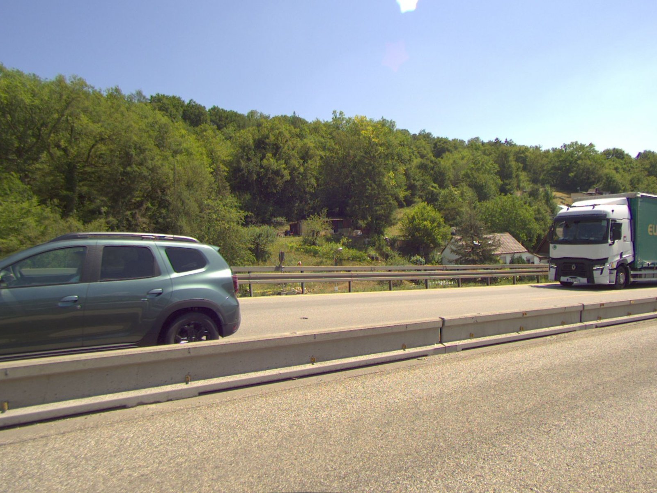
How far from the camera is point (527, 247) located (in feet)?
248

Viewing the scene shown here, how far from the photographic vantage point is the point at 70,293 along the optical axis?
4.29m

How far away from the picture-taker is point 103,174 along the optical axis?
4812 centimetres

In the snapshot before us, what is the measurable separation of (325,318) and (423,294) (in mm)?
5662

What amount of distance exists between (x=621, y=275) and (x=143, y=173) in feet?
168

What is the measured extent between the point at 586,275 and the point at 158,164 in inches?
1931

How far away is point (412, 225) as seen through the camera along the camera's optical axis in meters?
70.4

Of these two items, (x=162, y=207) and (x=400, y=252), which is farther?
(x=400, y=252)

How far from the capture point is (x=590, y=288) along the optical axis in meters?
16.4

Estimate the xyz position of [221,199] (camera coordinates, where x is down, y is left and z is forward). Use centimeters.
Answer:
(-520, 1234, 4619)

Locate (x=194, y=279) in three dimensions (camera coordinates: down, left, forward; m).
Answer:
(0.41, 1.71, 5.07)

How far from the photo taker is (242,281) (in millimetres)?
5330

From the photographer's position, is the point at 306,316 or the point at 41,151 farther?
the point at 41,151

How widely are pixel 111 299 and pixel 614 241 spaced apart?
19632 mm

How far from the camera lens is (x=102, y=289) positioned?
4.49 m

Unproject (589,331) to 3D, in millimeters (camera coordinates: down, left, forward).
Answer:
(1507, -4776, 7667)

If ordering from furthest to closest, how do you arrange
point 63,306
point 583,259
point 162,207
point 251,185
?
point 251,185 > point 162,207 > point 583,259 > point 63,306

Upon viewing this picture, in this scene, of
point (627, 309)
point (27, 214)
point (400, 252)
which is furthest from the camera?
point (400, 252)

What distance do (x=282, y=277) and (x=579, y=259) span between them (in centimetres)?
1740

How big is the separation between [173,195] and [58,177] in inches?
723

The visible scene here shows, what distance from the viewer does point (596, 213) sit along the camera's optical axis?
1787 centimetres

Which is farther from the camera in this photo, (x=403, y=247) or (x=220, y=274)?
(x=403, y=247)

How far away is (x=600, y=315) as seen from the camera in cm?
889
